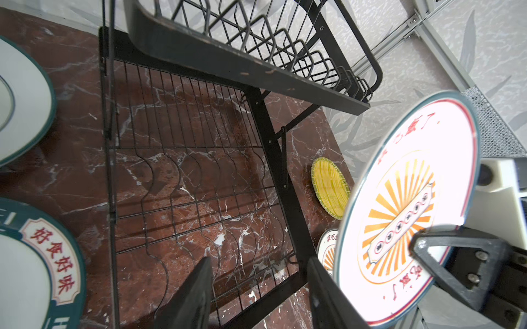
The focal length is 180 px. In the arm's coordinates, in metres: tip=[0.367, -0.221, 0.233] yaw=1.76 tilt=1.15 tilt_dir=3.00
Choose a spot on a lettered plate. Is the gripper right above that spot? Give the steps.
Lettered plate: pixel (53, 296)
Spot straight below the gripper: (164, 282)
Gap right in the image ~ -0.101 m
Gap up in the image ~ -0.013 m
Image right, in the arm's axes = (cos(yaw), sin(yaw)) = (cos(1.76), sin(1.76)) = (-0.188, 0.982)
Image up, in the arm's axes = (-sin(yaw), cos(yaw)) = (-0.982, -0.188)
Move = gap right * image right + gap up * image up = -0.101 * (-0.188, 0.982) + (-0.013) * (-0.982, -0.188) = (0.032, -0.097) m
Goal = tip + move = (0.367, -0.221) + (0.032, -0.097) = (0.399, -0.318) m
Distance to move = sqrt(0.032**2 + (-0.097)**2) = 0.102 m
Lined up (within 0.02 m)? 0.102 >= 0.02, so no
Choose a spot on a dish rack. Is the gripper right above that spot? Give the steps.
Dish rack: pixel (202, 195)
Spot straight below the gripper: (164, 282)
Gap right in the image ~ 0.027 m
Gap up in the image ~ 0.122 m
Image right, in the arm's axes = (cos(yaw), sin(yaw)) = (cos(1.76), sin(1.76)) = (-0.188, 0.982)
Image up, in the arm's axes = (-sin(yaw), cos(yaw)) = (-0.982, -0.188)
Move = gap right * image right + gap up * image up = 0.027 * (-0.188, 0.982) + 0.122 * (-0.982, -0.188) = (-0.125, 0.004) m
Goal = tip + move = (0.367, -0.221) + (-0.125, 0.004) = (0.242, -0.217) m
Distance to move = sqrt((-0.125)**2 + 0.004**2) = 0.125 m
Lined up (within 0.02 m)? 0.125 >= 0.02, so no
